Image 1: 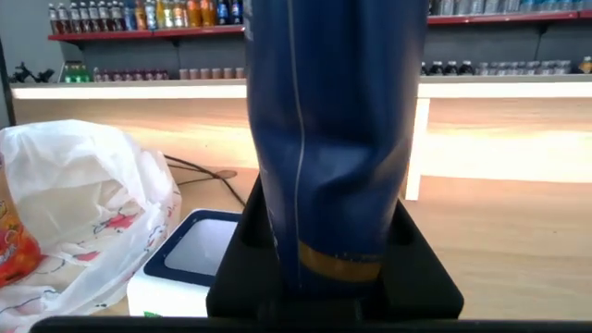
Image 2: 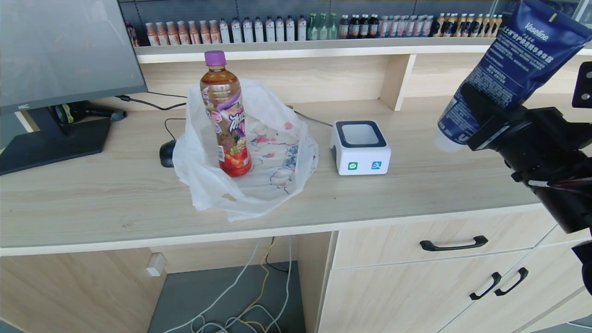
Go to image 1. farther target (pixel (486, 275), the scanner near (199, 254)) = pixel (486, 275)
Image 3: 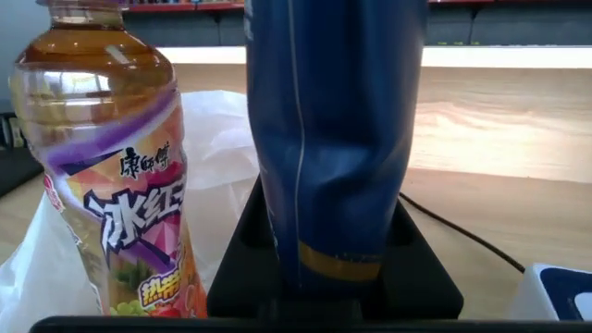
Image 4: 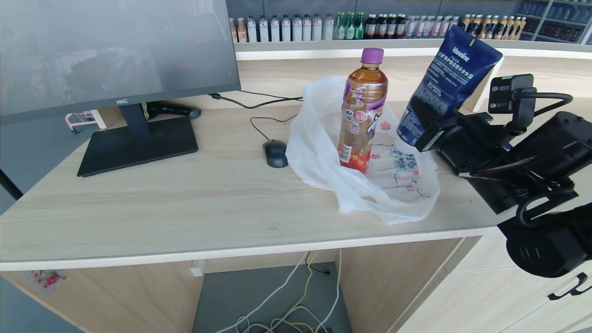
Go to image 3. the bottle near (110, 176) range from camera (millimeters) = 120
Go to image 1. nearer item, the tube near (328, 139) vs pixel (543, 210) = tube near (328, 139)
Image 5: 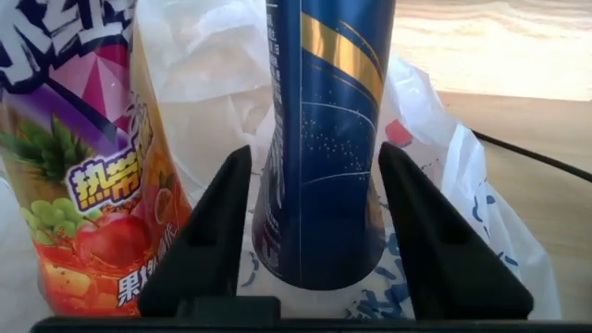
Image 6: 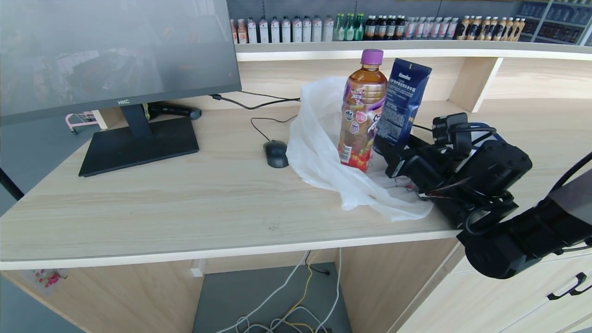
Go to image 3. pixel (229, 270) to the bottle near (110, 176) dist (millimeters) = 77
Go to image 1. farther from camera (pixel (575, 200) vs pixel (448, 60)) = pixel (448, 60)
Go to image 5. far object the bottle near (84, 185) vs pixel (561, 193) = pixel (561, 193)
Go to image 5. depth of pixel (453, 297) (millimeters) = 66
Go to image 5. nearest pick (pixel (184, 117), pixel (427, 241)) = pixel (427, 241)
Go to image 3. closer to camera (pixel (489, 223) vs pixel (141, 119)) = pixel (141, 119)
